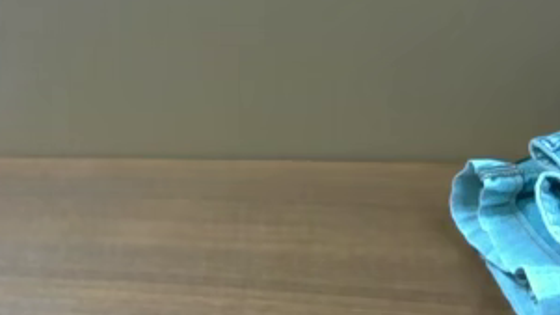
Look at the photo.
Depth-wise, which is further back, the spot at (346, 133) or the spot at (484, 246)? The spot at (346, 133)
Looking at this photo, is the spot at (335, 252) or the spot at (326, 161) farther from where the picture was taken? The spot at (326, 161)
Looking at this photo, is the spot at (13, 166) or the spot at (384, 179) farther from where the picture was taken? The spot at (13, 166)
